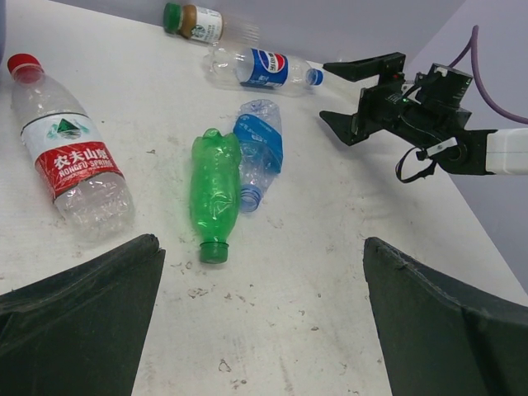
### Of the two sideways gaps around the red-labelled bottle @ 81,175, is the gap to the left border the smaller one?
yes

### If this image were mirrored left-to-right, would the green bottle @ 214,190 then be to the left or right of the red-labelled bottle @ 81,175?
left

### If the arm must stay on the far side of the green bottle @ 214,190 from the red cap @ 21,59, which side of the green bottle @ 214,190 should it be on, left or right?
right

### Someone directly in front of the camera, looking back at it, wants to face the red cap @ 21,59. Should they turn left or right?
right

